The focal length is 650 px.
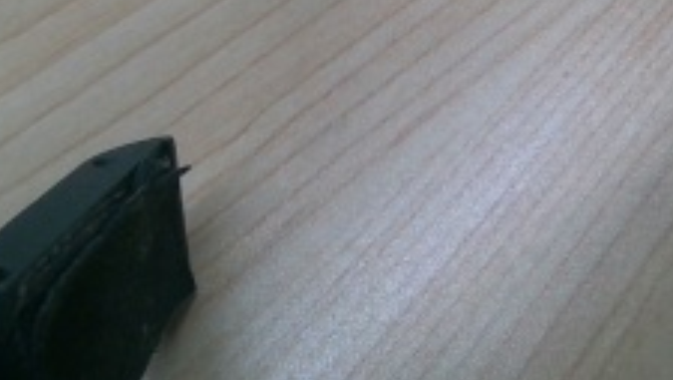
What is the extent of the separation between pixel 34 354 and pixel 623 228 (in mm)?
81

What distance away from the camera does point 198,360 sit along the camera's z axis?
0.323ft

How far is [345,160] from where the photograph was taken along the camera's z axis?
0.108 m

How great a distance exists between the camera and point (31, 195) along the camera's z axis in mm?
111

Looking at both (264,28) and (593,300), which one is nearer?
(593,300)

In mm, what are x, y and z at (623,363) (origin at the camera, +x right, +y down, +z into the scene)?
(41, 25, 92)

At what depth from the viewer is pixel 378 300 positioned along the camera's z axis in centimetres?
9.9

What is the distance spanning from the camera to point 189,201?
108 mm

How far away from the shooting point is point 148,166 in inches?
3.23

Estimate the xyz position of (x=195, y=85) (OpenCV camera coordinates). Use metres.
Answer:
(-0.025, -0.019, 0.116)

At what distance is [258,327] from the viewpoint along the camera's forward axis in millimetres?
99

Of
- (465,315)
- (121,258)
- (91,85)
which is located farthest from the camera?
(91,85)

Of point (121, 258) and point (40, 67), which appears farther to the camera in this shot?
point (40, 67)

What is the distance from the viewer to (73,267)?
2.66 inches

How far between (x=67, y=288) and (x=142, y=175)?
18 mm

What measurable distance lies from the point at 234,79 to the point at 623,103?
0.224 feet

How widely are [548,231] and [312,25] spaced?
56mm

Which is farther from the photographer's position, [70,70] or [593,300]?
[70,70]

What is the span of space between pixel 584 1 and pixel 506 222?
0.047m

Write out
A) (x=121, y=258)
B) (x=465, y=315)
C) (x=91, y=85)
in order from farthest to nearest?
(x=91, y=85)
(x=465, y=315)
(x=121, y=258)

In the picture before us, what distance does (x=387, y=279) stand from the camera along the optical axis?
10.0 cm

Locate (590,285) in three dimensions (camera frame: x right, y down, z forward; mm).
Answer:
(38, 14, 96)

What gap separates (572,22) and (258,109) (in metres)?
0.059
